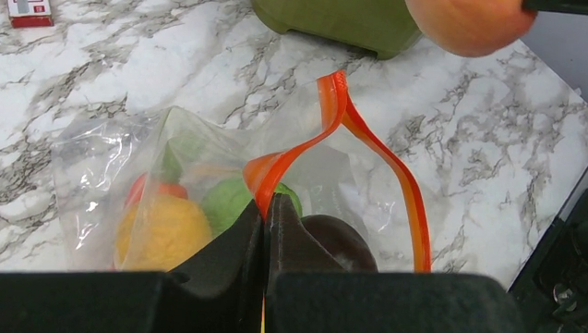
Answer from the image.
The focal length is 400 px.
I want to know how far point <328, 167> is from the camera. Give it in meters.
0.44m.
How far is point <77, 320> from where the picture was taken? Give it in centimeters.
3cm.
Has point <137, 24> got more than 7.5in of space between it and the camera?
Yes.
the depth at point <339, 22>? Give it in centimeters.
47cm.
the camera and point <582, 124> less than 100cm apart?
Yes.
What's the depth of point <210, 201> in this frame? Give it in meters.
0.27m.
